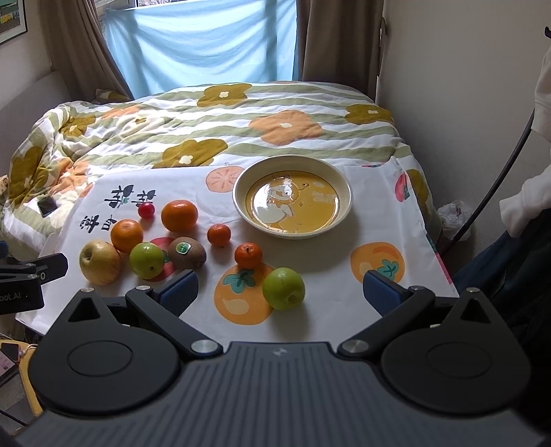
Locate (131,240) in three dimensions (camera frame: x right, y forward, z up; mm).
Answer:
(-230, 351, -46)

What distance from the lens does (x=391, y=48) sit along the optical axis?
1.107 m

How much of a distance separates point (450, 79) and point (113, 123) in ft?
5.002

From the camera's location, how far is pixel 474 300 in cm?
6.8

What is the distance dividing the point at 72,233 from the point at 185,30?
4.875 ft

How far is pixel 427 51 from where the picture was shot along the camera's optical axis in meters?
0.817

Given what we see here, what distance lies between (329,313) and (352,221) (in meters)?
0.167

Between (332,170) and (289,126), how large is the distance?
0.584 m

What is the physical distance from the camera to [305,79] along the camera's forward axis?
144.5 centimetres

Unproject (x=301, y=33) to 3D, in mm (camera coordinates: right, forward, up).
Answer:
(136, 1271, 1064)

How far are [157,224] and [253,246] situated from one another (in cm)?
19.1

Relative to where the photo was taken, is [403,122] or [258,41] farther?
[258,41]

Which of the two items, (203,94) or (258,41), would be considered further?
(258,41)

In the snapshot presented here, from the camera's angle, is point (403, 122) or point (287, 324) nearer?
point (287, 324)

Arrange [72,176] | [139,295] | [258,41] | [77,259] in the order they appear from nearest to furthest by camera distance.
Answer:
[139,295] → [77,259] → [72,176] → [258,41]

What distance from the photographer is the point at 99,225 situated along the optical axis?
16.14 inches

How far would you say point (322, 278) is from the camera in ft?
1.139

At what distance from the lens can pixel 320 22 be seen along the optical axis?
114.8 cm

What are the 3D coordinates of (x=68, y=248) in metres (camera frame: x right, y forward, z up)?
(-0.405, 0.369, -0.071)

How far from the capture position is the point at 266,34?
1.349 m

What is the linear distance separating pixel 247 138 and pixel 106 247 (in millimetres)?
703

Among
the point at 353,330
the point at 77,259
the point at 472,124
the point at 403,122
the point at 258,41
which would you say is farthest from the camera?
the point at 258,41

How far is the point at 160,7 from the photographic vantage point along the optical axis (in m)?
1.101
